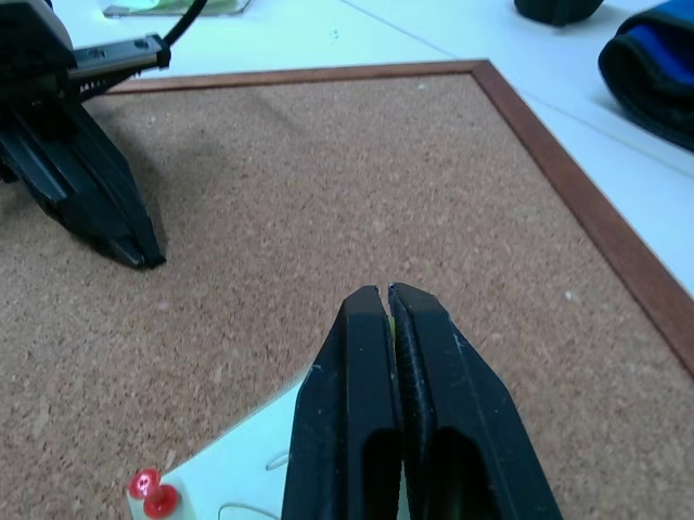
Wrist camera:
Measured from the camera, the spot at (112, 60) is 17.4 cm away.
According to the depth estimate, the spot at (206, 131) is 23.2 cm from the camera.
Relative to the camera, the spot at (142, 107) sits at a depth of 25.5 cm.
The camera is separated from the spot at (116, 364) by 13.3 cm.
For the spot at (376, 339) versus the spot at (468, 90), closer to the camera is the spot at (376, 339).
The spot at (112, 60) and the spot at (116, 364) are 12.5 cm apart.
